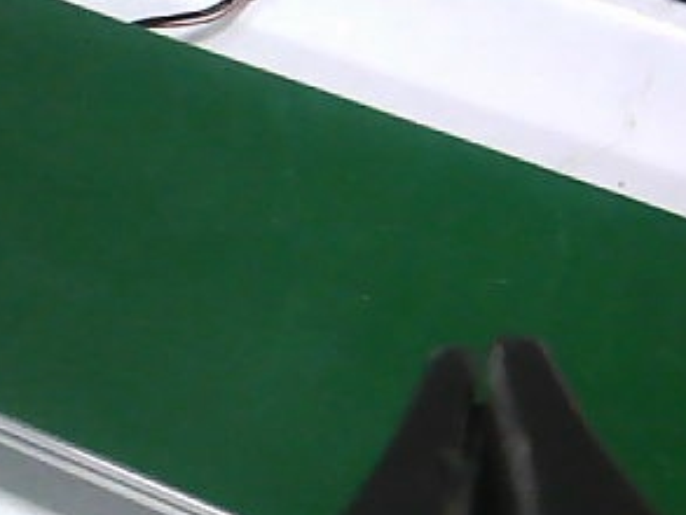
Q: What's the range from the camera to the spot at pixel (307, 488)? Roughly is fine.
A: 335 millimetres.
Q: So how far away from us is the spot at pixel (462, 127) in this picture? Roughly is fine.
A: 490 millimetres.
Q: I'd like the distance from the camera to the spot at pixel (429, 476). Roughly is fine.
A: 88 millimetres.
